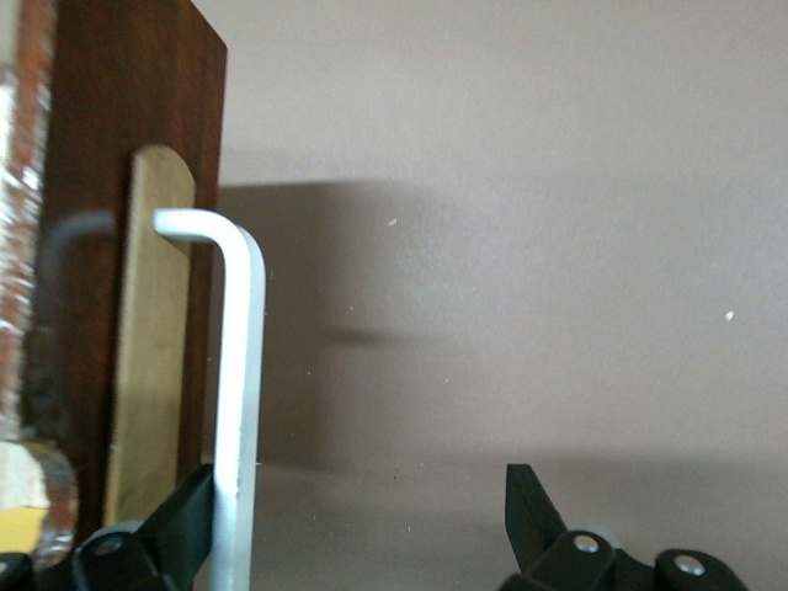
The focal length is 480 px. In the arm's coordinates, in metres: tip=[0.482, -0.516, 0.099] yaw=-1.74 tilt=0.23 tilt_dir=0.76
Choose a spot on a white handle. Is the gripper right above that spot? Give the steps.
White handle: at (234, 452)
Spot straight below the gripper: (416, 418)
Offset right in the image ≈ -0.030 m
Offset up in the image ≈ 0.017 m, after correcting for the viewing angle (in raw pixels, the point is below the landing spot)
Image right, in the arm's axes = (cos(yaw), sin(yaw)) = (cos(-1.74), sin(-1.74)) = (-0.168, -0.986)
Image up, in the arm's axes = (-sin(yaw), cos(yaw)) = (0.986, -0.168)
Move = offset right · image right + offset up · image up = -0.030 · (-0.168, -0.986) + 0.017 · (0.986, -0.168) = (0.022, 0.027) m
Goal = tip + move = (0.482, -0.516) + (0.022, 0.027) = (0.504, -0.489) m
Distance to move = √(0.022² + 0.027²) = 0.035 m
Lined up (within 0.02 m)? 0.035 ≥ 0.02, so no
